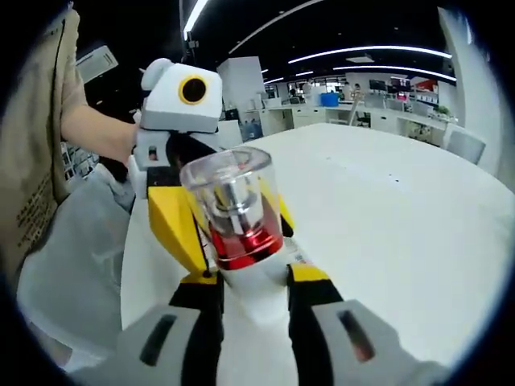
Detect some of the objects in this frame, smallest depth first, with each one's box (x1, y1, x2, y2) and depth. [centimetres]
white cabinet: [370, 110, 401, 135], 150.2 cm
white cabinet: [217, 120, 243, 149], 219.9 cm
blue box: [320, 92, 339, 107], 239.0 cm
white cabinet: [292, 107, 327, 128], 266.9 cm
computer monitor: [369, 80, 387, 92], 344.3 cm
white cabinet: [259, 109, 286, 137], 372.7 cm

